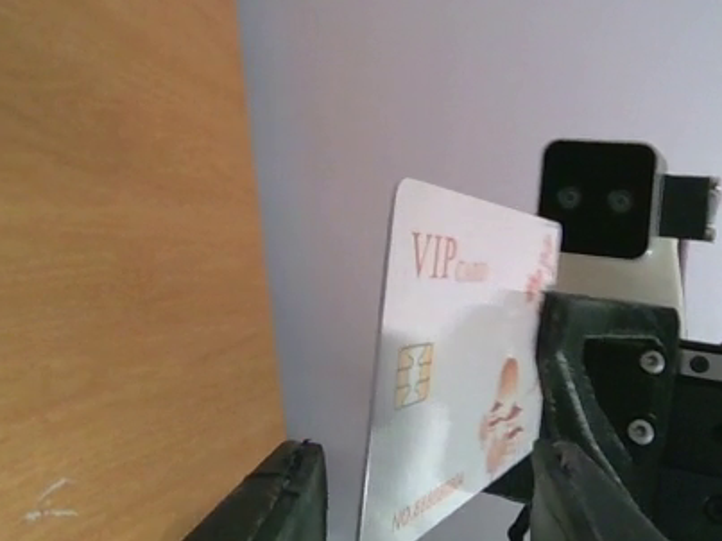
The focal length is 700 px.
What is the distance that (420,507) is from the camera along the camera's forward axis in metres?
0.105

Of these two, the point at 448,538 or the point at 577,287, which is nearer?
the point at 577,287

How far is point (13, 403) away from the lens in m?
0.435

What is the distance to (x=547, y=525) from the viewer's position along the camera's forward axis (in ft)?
0.301

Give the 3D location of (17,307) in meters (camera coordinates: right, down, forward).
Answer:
(-0.208, 0.022, 0.447)

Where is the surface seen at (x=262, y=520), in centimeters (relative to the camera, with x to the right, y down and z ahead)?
(-1.0, 2.6, 7.5)

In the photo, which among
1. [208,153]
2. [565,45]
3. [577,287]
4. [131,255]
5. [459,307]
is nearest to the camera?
[459,307]

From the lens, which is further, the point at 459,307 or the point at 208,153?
the point at 208,153

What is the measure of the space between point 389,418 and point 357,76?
784 mm

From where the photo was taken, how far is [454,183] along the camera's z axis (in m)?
0.800

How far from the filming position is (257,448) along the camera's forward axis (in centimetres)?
73.4

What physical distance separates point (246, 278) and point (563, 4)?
473 mm

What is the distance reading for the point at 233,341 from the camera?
2.351 ft

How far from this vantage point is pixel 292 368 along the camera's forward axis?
2.757 ft

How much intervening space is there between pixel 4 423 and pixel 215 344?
26.3 cm

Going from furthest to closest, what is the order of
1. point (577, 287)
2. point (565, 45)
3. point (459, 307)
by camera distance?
point (565, 45)
point (577, 287)
point (459, 307)

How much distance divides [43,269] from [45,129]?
0.097m

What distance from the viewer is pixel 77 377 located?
490 millimetres

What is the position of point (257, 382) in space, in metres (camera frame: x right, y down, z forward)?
(-0.107, 0.116, 0.754)

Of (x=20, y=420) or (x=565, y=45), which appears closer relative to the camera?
(x=20, y=420)

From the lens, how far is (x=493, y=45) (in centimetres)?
79.4

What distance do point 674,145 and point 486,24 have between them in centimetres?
25.7

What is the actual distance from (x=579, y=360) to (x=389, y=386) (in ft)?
0.268
